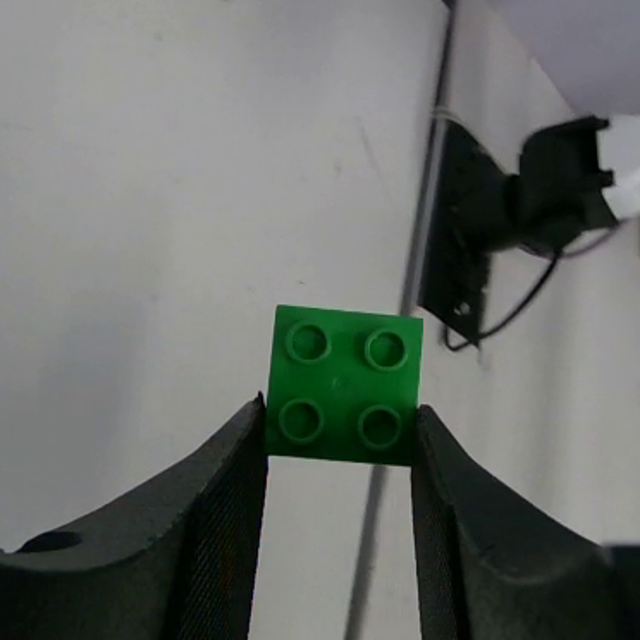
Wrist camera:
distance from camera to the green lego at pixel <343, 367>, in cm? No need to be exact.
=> 14
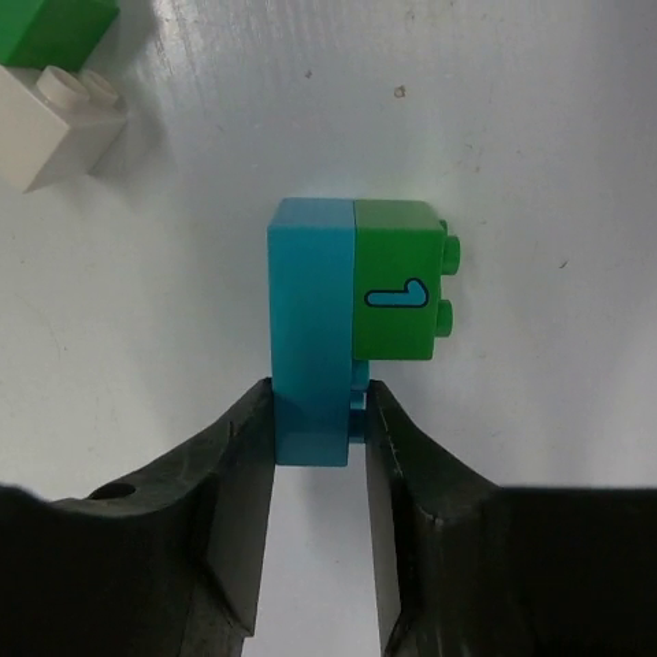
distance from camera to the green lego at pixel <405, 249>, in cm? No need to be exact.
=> 12
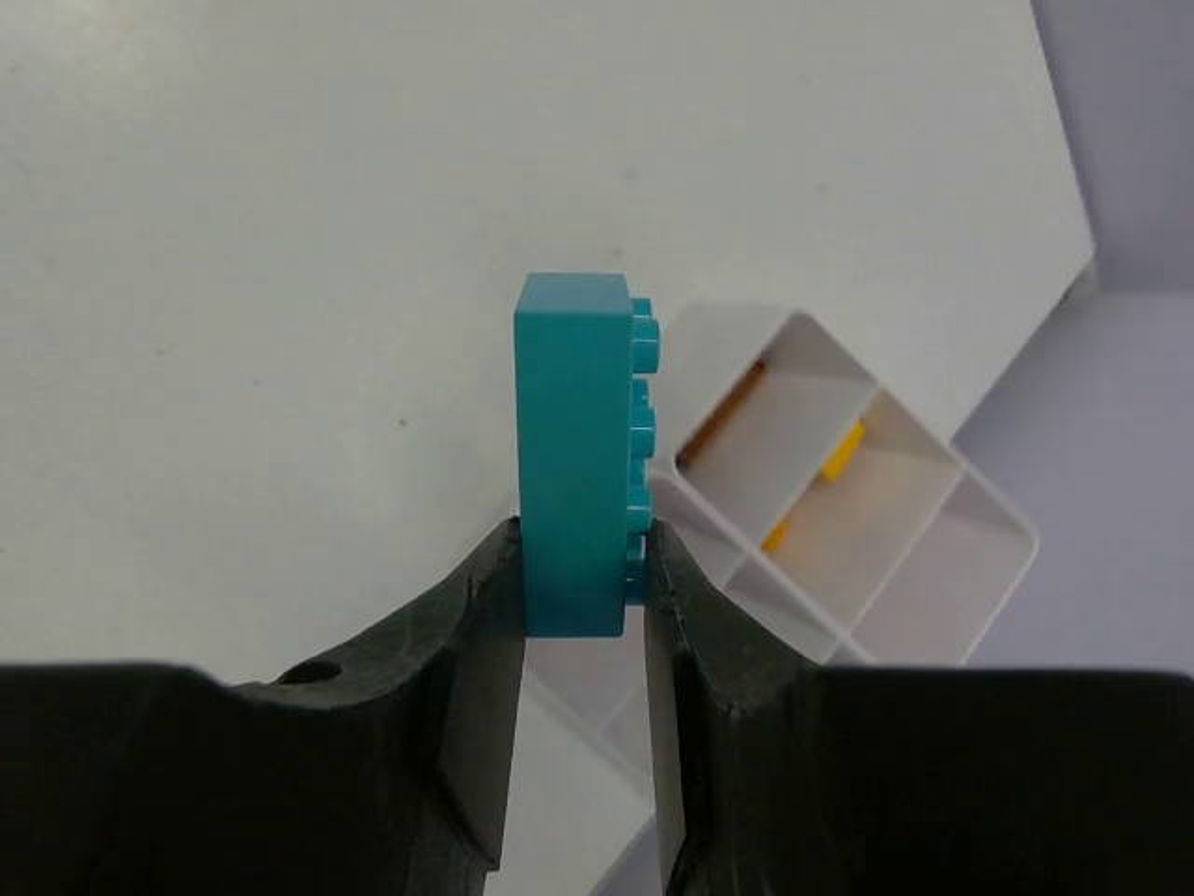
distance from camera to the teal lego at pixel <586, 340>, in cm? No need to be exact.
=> 11
